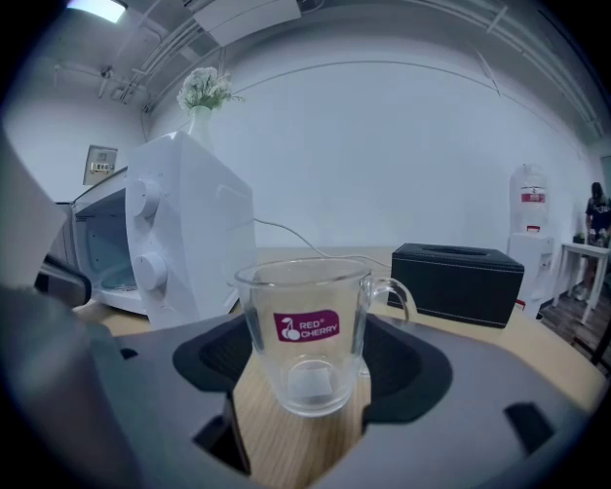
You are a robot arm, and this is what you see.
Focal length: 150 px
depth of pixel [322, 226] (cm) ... 84.8
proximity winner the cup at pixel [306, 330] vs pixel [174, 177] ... cup at pixel [306, 330]
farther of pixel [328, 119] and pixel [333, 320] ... pixel [328, 119]
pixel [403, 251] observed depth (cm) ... 21.9
